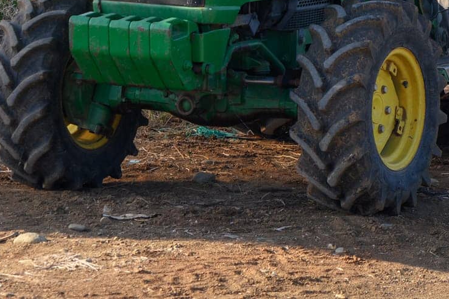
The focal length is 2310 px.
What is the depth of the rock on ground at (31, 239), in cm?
849.2
